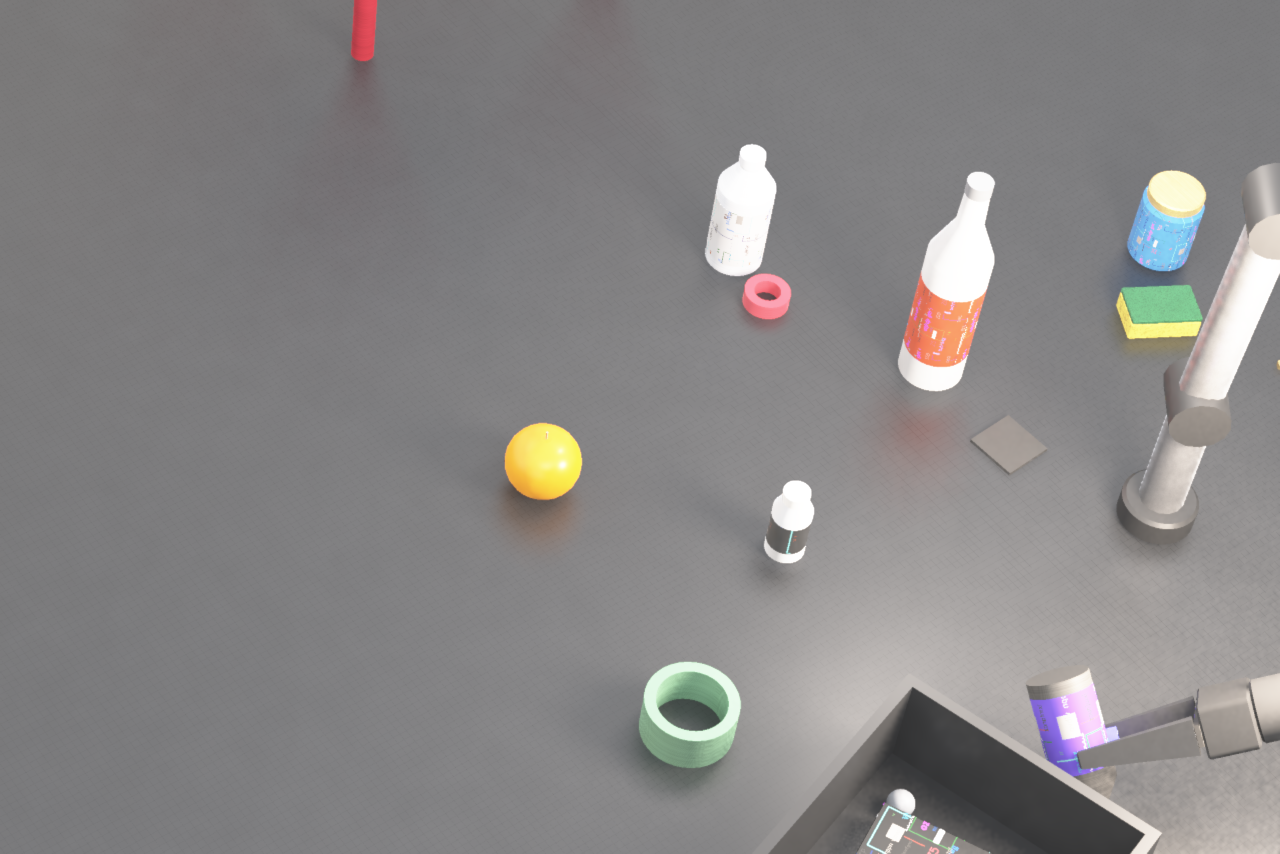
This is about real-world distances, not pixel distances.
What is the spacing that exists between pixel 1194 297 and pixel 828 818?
910 millimetres

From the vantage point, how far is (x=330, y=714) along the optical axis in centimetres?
317.7

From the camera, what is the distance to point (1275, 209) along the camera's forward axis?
3.08 m

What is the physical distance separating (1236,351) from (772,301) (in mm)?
602

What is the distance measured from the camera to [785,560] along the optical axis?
11.075 feet

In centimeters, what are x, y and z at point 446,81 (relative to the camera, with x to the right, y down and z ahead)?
(-23.9, -42.7, 382.5)

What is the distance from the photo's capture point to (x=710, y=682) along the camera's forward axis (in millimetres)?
3211

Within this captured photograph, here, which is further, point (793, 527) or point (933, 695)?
point (793, 527)

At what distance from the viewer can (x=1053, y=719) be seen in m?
3.12

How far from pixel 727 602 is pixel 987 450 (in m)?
0.39

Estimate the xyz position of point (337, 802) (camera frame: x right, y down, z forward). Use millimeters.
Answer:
(-304, 377, 3108)

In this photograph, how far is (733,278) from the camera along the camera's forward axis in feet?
12.00

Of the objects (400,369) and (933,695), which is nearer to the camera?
(933,695)

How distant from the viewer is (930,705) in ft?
10.29

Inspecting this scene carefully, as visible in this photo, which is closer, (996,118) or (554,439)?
(554,439)

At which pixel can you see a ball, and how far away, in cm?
(901, 800), 315.0 cm

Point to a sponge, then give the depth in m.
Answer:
(1159, 311), 3.658 m

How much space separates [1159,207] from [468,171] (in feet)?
2.71

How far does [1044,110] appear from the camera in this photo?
12.848 feet
